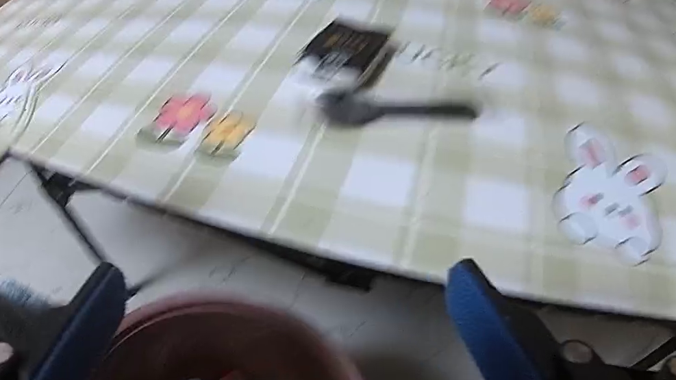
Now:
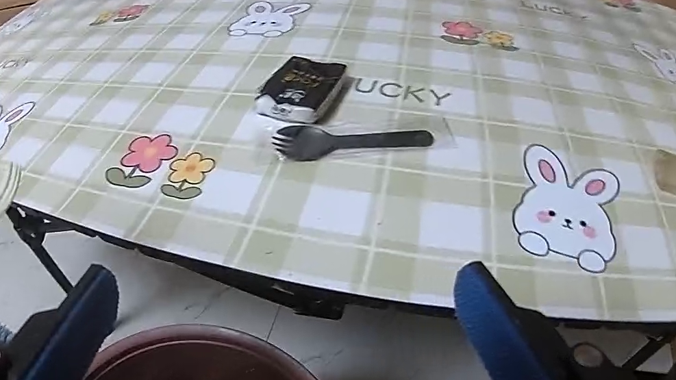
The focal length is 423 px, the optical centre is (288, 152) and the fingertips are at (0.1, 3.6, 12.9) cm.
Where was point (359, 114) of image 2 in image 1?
[403, 83]
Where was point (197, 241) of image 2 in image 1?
[233, 206]
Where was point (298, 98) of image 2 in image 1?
[341, 62]
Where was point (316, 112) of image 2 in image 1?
[359, 78]
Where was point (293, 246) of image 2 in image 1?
[333, 217]
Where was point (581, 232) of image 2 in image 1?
[623, 220]
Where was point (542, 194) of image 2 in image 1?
[586, 178]
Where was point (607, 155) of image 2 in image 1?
[649, 143]
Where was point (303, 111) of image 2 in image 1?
[345, 76]
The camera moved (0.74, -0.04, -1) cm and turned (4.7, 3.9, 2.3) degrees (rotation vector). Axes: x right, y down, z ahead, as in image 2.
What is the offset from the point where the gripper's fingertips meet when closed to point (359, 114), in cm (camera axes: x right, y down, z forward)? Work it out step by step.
In image 1: (403, 83)
Lens distortion: too large to triangulate
Estimated depth: about 29.9 cm
Right of the camera = (x - centre x) * depth / focal length = (359 - 288) * 29.9 / 423 = 5.0 cm
Down from the camera = (y - centre y) * depth / focal length = (114 - 152) * 29.9 / 423 = -2.7 cm
Offset = (right, down, depth) - fingertips = (5.0, -2.7, 29.9) - (0.1, 3.6, 12.9) = (4.9, -6.3, 17.0) cm
Between the fingers? no
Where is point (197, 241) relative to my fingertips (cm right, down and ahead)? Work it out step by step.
In image 1: (233, 206)
Lens distortion: small
With the camera's turn undone = (233, 206) rotated by (-4.7, -3.9, -2.3) degrees = (205, 245)
Shift in x = 205 - 197 = 8 px, too small to triangulate
Estimated depth: about 22.6 cm
Right of the camera: about -5.0 cm
Down from the camera: about 4.9 cm
Offset = (right, down, depth) - fingertips = (-5.0, 4.9, 22.6) - (0.1, 3.6, 12.9) = (-5.1, 1.3, 9.7) cm
Between the fingers? no
